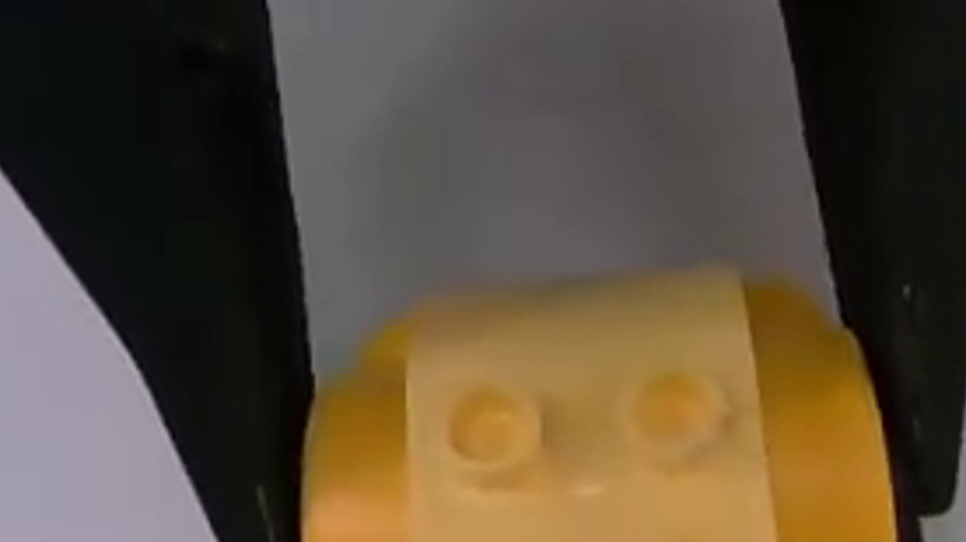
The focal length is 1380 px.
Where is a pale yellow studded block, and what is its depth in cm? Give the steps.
Position in the image: (589, 494)
Edges: (412, 511), (767, 479)
Apparent size = sqrt((767 - 412)**2 + (511 - 479)**2) = 356 px
Physical size ~ 3.1 cm
Distance from the camera = focal length * physical size / apparent size = 1380 * 3.1 / 356 = 12.0 cm
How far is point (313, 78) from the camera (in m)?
0.188
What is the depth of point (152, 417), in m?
0.168
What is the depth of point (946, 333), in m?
0.124
